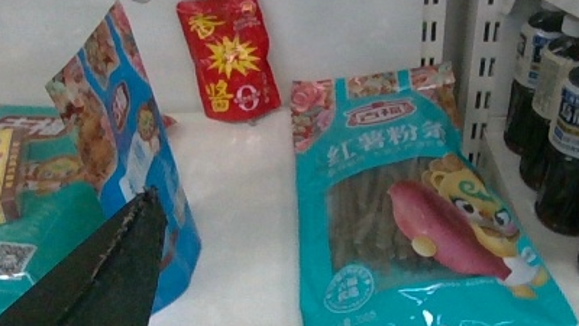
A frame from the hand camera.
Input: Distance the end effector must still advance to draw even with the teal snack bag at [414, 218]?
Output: 29.2 cm
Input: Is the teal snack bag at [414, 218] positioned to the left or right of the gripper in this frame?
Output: right
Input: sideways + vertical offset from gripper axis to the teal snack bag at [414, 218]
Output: right 5.1 cm / down 27.6 cm
